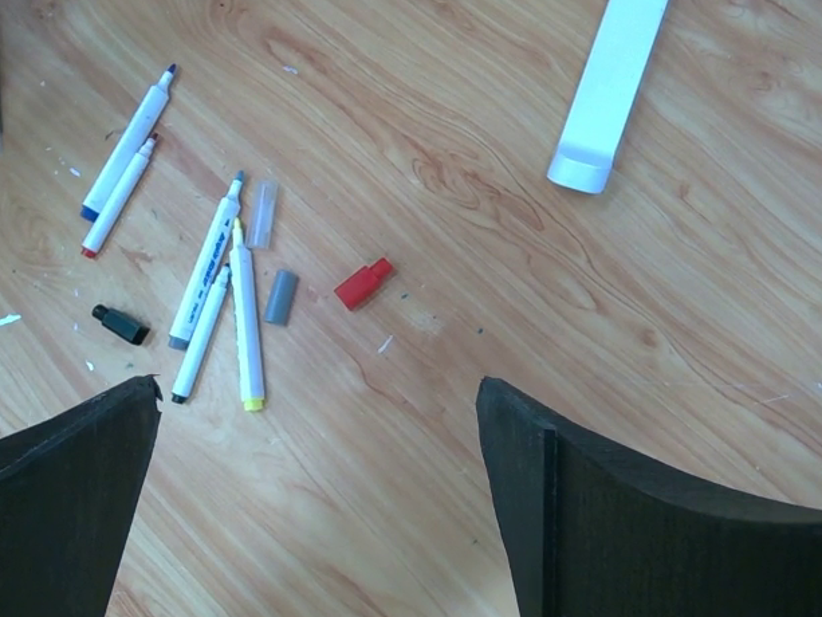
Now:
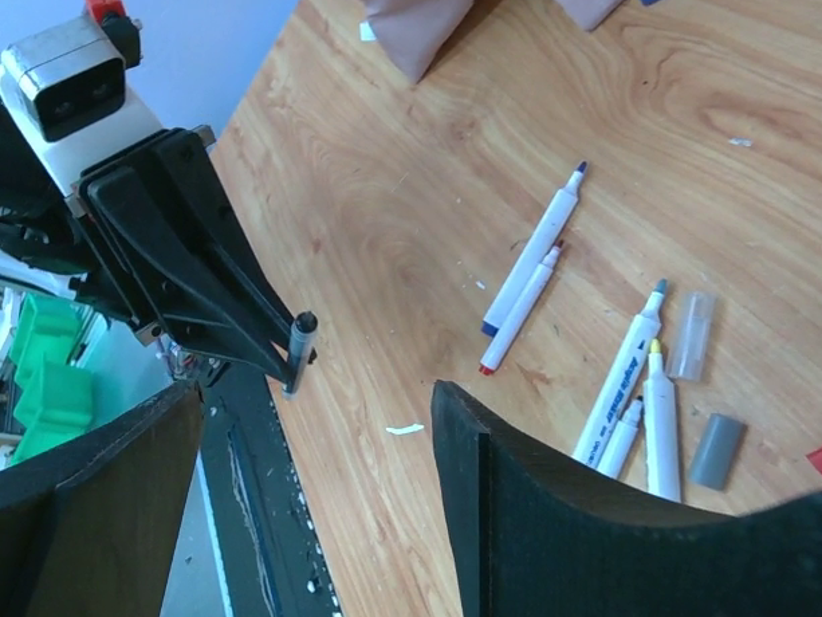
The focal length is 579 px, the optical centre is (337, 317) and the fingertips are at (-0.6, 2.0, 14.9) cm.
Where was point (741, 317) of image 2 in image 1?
[294, 201]
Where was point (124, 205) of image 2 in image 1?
out of view
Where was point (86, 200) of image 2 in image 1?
out of view
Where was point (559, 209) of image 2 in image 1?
[153, 104]
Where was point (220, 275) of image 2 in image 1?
out of view
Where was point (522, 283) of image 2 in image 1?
[120, 171]
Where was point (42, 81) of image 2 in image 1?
out of view
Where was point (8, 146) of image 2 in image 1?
out of view
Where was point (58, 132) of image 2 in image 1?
out of view
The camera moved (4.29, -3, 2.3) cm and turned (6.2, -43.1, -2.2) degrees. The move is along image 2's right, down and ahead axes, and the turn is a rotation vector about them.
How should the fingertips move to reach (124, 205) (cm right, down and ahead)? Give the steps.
Match in image 1: out of view, so can't triangulate
Depth by eye ≈ 25.6 cm
Right of the camera = (x - centre x) × depth / focal length = (124 - 337) × 25.6 / 579 = -9.4 cm
Down from the camera = (y - centre y) × depth / focal length = (205 - 317) × 25.6 / 579 = -5.0 cm
From the fingertips = (right, down, depth) - fingertips = (-9.4, -5.0, 25.6) - (-0.6, 2.0, 14.9) = (-8.8, -7.0, 10.7) cm
Between the fingers? no
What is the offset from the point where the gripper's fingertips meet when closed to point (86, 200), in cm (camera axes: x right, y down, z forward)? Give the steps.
Match in image 1: out of view, so can't triangulate
Depth by eye ≈ 25.7 cm
Right of the camera = (x - centre x) × depth / focal length = (86 - 337) × 25.7 / 579 = -11.1 cm
Down from the camera = (y - centre y) × depth / focal length = (200 - 317) × 25.7 / 579 = -5.2 cm
From the fingertips = (right, down, depth) - fingertips = (-11.1, -5.2, 25.7) - (-0.6, 2.0, 14.9) = (-10.5, -7.2, 10.8) cm
Between the fingers? no
